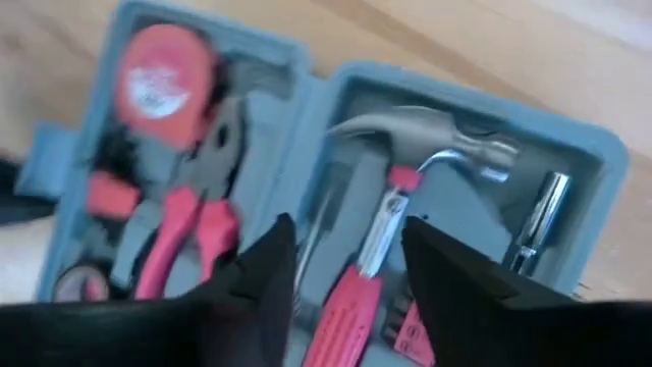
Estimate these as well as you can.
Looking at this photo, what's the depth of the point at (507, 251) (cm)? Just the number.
15.0
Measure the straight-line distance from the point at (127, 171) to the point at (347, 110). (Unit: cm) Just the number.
13.5
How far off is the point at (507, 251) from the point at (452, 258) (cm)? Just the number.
9.0
